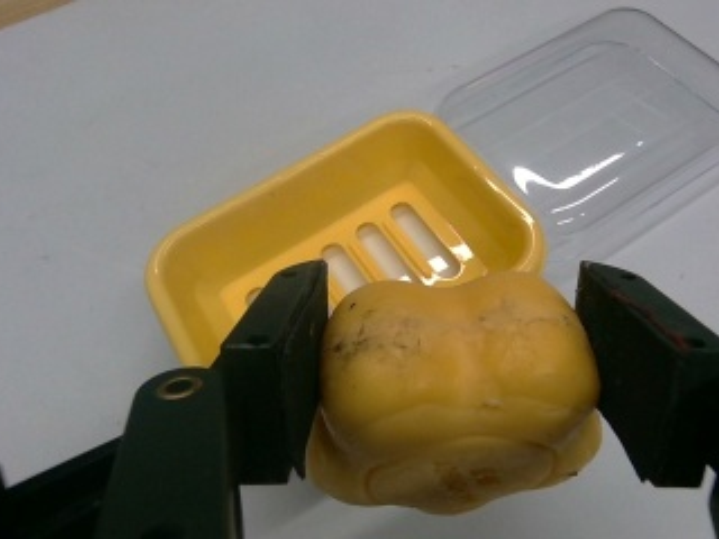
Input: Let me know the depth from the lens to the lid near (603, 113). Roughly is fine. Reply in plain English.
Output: About 23 centimetres from the camera.
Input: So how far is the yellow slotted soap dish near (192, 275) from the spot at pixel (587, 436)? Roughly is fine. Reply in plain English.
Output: Just about 15 centimetres.
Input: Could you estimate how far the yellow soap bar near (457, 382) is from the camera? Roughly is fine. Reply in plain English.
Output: The yellow soap bar near (457, 382) sits about 8 centimetres away.
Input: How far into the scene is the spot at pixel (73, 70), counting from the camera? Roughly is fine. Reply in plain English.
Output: Maybe 29 centimetres.
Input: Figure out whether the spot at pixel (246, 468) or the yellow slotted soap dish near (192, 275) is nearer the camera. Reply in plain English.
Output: The nearer one is the spot at pixel (246, 468).
